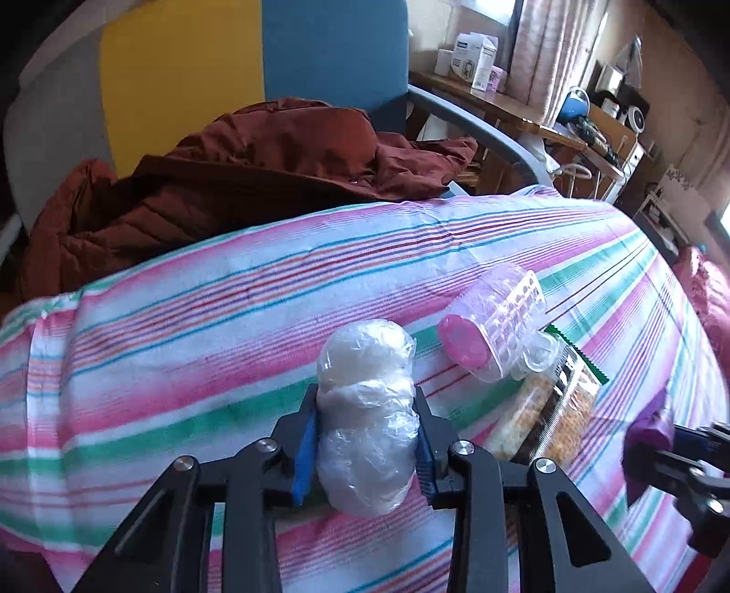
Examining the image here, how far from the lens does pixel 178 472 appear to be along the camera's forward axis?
58 mm

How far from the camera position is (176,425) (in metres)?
0.106

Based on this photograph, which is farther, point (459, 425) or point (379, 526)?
point (459, 425)

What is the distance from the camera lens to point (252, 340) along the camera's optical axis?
0.136 metres

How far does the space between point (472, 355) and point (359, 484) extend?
0.081 m

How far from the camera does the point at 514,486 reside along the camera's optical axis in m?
0.061

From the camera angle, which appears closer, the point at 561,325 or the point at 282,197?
the point at 561,325

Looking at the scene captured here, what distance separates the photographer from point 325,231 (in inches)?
7.30

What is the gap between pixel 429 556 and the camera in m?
0.090

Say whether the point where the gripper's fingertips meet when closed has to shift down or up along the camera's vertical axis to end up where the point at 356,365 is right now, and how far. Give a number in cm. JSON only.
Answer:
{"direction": "up", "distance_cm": 1.9}

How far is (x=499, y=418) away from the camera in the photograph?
12.1cm

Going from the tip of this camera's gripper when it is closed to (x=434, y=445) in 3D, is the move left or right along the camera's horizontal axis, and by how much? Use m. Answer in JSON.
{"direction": "right", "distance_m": 0.022}

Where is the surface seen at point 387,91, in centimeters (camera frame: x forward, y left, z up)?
(53.6, -5.8, 57.7)

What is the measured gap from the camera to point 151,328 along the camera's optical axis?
0.427 feet

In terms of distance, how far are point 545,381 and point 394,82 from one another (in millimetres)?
748

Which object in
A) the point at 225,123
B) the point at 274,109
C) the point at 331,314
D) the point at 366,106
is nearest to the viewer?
the point at 331,314

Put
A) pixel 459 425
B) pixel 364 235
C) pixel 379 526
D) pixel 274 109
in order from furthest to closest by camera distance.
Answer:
pixel 274 109 > pixel 364 235 > pixel 459 425 > pixel 379 526

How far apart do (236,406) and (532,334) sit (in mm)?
157

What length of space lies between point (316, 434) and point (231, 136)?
0.942 ft

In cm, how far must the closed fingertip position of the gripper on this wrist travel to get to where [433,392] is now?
3.5

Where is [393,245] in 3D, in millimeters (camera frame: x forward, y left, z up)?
(185, -20, 50)

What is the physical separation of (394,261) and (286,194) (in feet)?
0.402

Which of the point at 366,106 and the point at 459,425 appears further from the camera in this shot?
the point at 366,106

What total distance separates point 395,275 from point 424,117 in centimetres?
100.8

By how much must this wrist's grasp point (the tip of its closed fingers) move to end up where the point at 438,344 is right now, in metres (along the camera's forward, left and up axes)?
(0.019, -0.041, 0.022)

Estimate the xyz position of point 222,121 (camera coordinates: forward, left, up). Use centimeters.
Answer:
(22.2, 15.5, 21.8)

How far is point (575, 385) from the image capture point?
0.123 m
